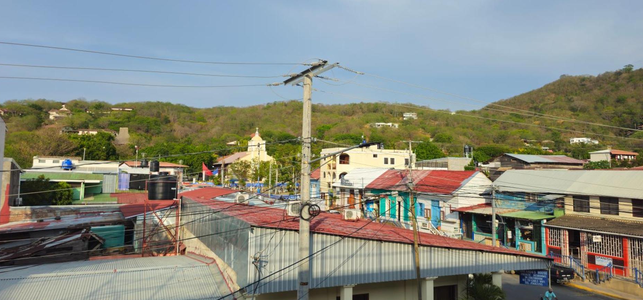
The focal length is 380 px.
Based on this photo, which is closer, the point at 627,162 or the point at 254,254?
the point at 254,254

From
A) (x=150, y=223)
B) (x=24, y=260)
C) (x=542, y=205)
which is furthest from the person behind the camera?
(x=542, y=205)

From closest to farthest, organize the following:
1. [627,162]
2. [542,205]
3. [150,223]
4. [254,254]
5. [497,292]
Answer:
[254,254] < [497,292] < [150,223] < [542,205] < [627,162]

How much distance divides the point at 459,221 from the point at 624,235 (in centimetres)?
1248

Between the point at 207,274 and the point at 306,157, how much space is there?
21.5ft

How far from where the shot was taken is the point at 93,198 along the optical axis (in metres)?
37.2

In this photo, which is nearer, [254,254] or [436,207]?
[254,254]

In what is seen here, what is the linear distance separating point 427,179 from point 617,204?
15461 millimetres

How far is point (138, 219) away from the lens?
23.4m

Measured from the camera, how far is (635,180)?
2637 cm

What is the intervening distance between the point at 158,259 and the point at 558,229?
2697cm

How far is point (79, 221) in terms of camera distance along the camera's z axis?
2307 centimetres

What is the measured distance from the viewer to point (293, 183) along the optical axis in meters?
60.7

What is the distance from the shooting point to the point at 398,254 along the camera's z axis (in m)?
14.1

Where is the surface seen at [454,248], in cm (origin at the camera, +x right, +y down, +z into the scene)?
(507, 375, 1464)

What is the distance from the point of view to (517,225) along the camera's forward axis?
30442 millimetres

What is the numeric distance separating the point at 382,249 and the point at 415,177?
1085 inches

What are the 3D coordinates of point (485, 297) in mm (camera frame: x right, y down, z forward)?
(6505, 5846, 15239)

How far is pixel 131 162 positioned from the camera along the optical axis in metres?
78.6

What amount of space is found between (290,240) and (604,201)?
25.5m

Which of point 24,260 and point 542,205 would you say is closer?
point 24,260

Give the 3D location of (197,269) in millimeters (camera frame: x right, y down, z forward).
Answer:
(-4645, 4454, 14254)

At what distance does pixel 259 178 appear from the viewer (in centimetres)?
6250
